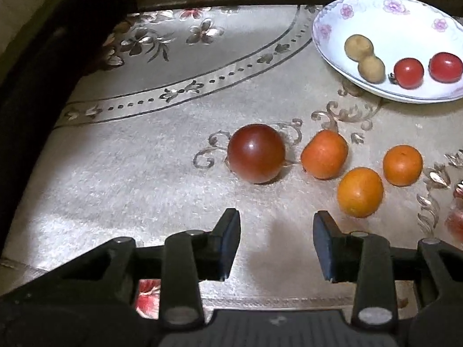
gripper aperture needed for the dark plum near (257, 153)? 4cm
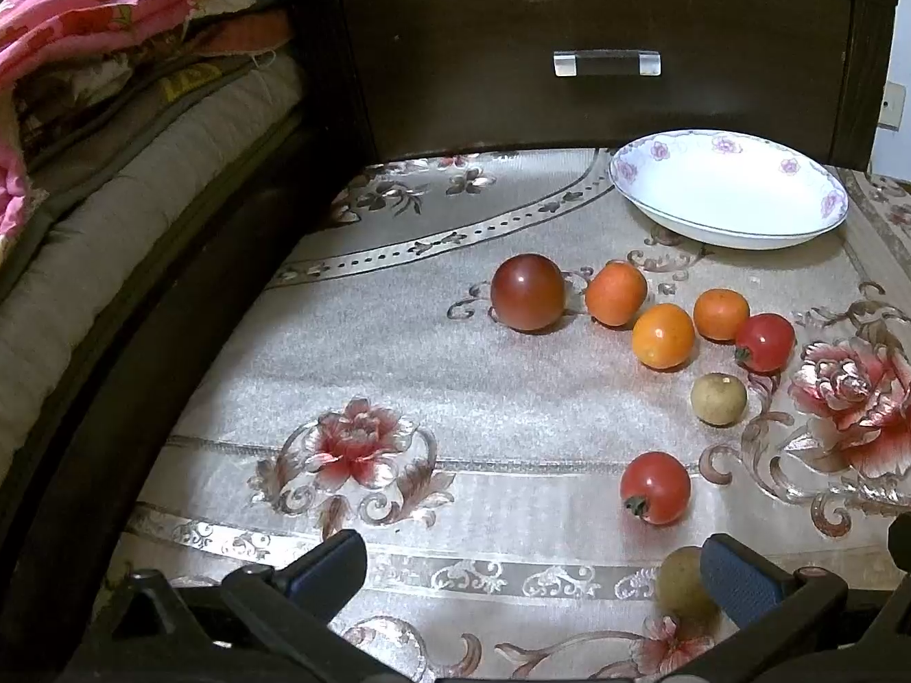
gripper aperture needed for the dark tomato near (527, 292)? 4cm
